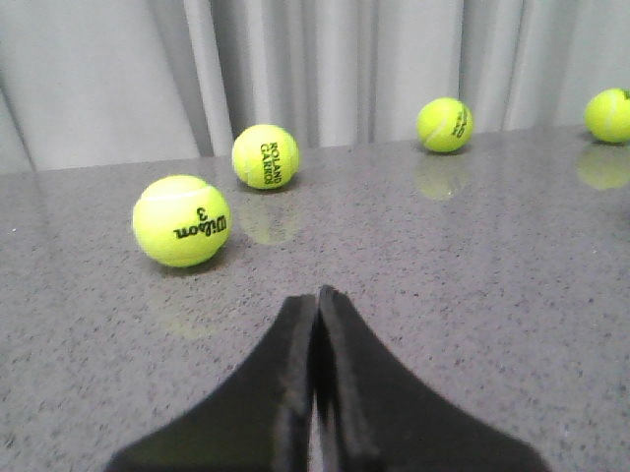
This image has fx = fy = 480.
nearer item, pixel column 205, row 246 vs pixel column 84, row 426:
Pixel column 84, row 426
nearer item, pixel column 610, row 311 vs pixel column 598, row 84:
Pixel column 610, row 311
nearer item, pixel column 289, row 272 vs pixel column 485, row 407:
Pixel column 485, row 407
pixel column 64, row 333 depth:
0.30 m
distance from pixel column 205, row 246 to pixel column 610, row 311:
0.26 m
